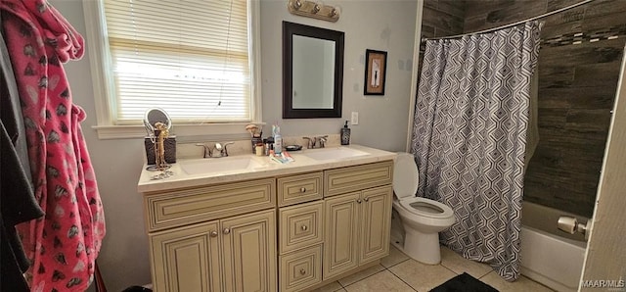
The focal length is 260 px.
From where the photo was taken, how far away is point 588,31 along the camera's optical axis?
77.4 inches

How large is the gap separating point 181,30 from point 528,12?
9.34 feet

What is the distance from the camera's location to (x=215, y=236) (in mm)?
1318

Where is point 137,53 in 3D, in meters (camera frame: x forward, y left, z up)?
(1.51, 1.03, 0.54)

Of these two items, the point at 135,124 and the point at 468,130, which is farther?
the point at 468,130

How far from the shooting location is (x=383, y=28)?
2264 millimetres

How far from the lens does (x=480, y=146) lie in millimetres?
2068

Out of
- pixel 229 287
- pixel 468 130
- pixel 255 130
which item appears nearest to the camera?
pixel 229 287

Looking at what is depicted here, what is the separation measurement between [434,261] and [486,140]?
1039 mm

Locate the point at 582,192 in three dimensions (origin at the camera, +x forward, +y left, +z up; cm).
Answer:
(209, -218, -38)

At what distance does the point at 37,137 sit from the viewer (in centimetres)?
66

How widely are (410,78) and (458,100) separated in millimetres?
509

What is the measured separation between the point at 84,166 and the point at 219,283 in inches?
33.8

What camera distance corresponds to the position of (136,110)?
1552mm

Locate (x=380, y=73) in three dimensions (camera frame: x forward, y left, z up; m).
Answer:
(2.31, -0.60, 0.65)

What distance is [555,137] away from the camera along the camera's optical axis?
2.20 m

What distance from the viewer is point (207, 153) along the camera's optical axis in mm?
1704

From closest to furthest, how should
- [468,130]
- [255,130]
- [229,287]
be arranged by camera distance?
[229,287], [255,130], [468,130]

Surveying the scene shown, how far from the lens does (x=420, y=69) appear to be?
98.5 inches

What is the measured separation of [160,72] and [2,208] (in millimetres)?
1228

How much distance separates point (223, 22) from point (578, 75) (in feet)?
8.93

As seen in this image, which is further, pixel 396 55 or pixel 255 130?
pixel 396 55

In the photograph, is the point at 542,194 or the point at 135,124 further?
the point at 542,194
